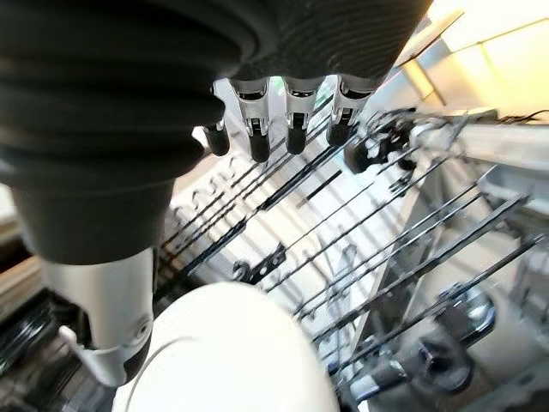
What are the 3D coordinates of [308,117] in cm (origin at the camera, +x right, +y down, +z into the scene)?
(3.2, -6.9, 18.3)

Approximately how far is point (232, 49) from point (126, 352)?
0.319ft

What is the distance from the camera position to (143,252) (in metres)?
0.078

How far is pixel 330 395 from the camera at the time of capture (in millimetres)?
190

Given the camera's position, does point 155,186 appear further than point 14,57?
Yes

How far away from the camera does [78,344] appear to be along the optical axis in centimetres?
8.4

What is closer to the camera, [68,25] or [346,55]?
[68,25]

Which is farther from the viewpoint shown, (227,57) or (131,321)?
(131,321)

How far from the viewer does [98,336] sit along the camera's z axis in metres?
0.084

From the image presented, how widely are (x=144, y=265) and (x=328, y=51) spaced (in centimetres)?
7.9

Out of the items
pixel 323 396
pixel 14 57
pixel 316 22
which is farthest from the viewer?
pixel 323 396

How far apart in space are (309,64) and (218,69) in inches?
1.26

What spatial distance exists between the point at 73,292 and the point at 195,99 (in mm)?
60

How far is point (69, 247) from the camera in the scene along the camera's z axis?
0.219 ft

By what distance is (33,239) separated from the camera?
65 mm

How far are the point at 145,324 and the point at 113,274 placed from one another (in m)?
0.029

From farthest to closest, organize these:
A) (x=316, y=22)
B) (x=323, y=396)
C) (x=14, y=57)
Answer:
(x=323, y=396), (x=316, y=22), (x=14, y=57)

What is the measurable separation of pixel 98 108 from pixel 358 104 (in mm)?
110

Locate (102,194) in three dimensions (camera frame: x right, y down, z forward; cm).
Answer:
(-3.7, -0.6, 6.5)

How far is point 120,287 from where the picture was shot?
7.8cm

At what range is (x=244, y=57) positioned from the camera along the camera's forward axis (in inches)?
2.69

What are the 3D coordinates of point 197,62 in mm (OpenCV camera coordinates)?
(-12, -31, 54)

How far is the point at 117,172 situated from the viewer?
2.06 inches
